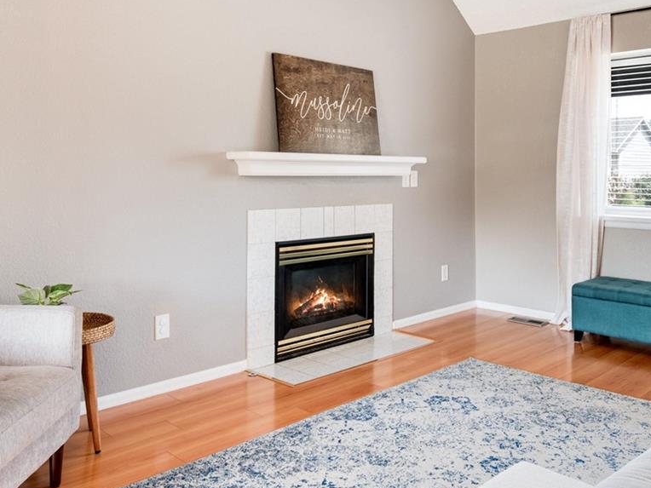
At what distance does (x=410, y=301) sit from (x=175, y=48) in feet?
8.48

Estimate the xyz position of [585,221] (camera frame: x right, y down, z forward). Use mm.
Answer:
(1901, -180, 4632)

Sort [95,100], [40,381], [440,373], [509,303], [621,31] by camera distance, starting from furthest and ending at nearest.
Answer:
[509,303] > [621,31] > [440,373] > [95,100] > [40,381]

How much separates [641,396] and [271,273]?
2.12 m

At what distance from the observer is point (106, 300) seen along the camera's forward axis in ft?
10.5

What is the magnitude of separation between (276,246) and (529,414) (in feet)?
5.53

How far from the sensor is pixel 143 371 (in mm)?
3376

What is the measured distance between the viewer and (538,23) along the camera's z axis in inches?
191

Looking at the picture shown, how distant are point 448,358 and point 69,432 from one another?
7.79 ft

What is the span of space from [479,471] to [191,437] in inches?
48.2

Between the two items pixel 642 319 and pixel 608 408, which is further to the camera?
pixel 642 319

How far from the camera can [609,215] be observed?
15.5 ft

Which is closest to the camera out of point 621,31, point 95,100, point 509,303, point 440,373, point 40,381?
point 40,381

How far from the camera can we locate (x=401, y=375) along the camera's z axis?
3.74 meters

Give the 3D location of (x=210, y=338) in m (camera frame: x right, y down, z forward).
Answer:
(-0.63, 0.51, 3.66)

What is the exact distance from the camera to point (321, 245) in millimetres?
4179

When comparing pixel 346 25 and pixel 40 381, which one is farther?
pixel 346 25

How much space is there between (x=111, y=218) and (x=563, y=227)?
326cm

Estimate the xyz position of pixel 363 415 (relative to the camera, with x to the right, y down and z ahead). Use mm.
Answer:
(183, 788, 3130)

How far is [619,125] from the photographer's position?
4698 millimetres

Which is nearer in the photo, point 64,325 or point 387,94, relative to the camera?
point 64,325

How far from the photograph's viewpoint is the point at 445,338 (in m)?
4.54

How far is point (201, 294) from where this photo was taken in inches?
141
